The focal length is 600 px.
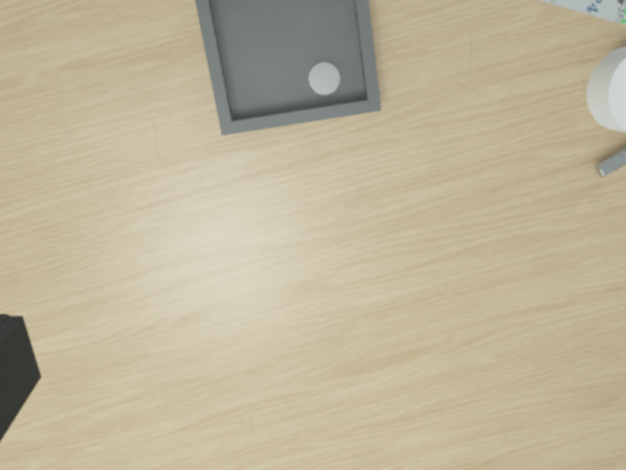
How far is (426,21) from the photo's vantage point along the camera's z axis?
0.36 meters

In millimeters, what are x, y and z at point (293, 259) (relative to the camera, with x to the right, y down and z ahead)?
(-13, 16, 395)

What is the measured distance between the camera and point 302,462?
435 millimetres

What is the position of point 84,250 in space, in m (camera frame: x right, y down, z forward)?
(-0.144, 0.010, 0.386)

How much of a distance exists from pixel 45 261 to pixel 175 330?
0.301 ft

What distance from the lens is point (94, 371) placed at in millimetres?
407

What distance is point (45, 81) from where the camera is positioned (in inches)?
14.11

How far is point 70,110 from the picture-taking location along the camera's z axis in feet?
1.19

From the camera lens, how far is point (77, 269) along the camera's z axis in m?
0.39

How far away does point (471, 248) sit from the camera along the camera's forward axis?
1.311 feet

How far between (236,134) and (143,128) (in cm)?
5.5

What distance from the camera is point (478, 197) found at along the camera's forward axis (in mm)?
391
